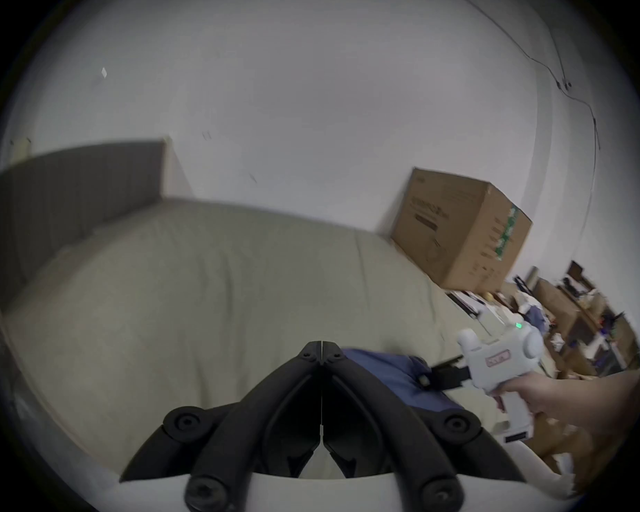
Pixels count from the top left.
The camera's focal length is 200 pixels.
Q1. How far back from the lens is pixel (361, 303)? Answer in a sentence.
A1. Looking through the camera, pixel (361, 303) is about 50.1 cm away.

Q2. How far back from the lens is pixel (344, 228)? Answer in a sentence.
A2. Looking through the camera, pixel (344, 228) is about 111.5 cm away.

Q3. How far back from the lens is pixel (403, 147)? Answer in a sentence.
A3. Looking through the camera, pixel (403, 147) is about 101.1 cm away.

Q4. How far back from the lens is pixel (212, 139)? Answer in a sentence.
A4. Looking through the camera, pixel (212, 139) is about 87.9 cm away.

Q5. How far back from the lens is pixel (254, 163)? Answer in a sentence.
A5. Looking through the camera, pixel (254, 163) is about 98.2 cm away.

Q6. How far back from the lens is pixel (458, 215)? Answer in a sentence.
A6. Looking through the camera, pixel (458, 215) is about 70.5 cm away.

